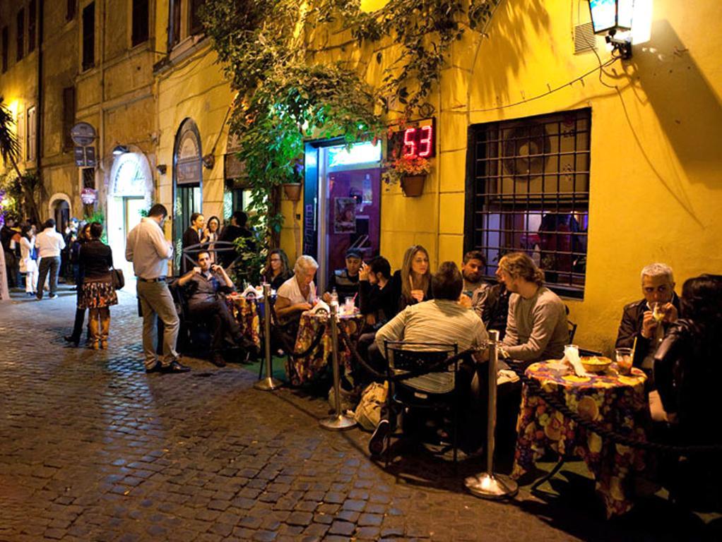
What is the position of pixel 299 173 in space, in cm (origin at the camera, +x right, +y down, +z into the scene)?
(-100, -160, 1047)

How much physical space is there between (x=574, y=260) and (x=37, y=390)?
5.85 metres

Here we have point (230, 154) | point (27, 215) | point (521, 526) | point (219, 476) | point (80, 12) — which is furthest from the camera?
point (27, 215)

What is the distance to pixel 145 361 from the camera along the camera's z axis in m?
7.80

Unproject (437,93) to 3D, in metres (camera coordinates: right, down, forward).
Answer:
(0.94, -2.17, 7.82)

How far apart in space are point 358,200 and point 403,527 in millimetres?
6538

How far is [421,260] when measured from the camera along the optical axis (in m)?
6.72

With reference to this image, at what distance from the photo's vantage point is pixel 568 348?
171 inches

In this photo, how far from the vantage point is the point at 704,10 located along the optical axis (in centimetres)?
515

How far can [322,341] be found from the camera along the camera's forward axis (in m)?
6.61

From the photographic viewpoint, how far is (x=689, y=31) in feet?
17.3

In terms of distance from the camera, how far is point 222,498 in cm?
426

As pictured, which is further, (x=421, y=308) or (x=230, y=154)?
(x=230, y=154)

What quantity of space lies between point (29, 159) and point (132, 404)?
22.0 meters

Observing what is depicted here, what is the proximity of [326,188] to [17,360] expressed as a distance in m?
5.15

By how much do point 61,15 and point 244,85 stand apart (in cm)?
1525

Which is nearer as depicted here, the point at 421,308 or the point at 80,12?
the point at 421,308

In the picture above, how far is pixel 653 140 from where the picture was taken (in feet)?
18.2

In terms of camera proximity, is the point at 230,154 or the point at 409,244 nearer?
the point at 409,244

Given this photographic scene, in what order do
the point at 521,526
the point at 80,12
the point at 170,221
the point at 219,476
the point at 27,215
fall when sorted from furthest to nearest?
the point at 27,215
the point at 80,12
the point at 170,221
the point at 219,476
the point at 521,526

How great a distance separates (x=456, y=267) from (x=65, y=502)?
3.19 metres

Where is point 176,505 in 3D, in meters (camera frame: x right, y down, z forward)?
(-1.20, 1.53, 4.16)

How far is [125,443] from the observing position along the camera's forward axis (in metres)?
5.27
